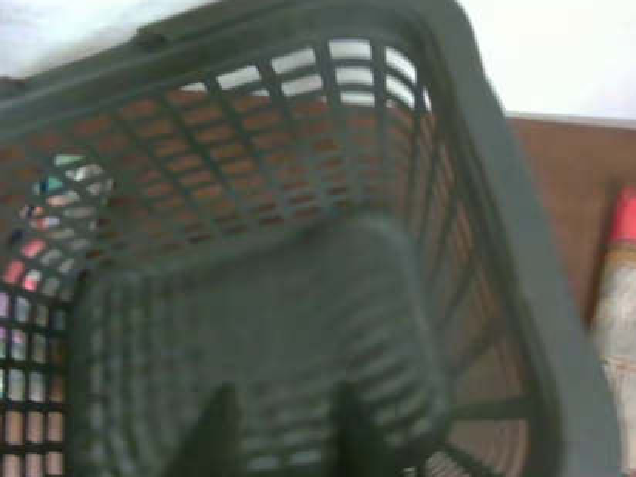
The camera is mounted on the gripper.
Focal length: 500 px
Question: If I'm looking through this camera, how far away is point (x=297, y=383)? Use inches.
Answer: Approximately 17.8 inches.

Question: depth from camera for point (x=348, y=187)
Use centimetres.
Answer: Approximately 46.0 centimetres.

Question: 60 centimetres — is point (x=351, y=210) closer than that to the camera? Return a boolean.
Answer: True

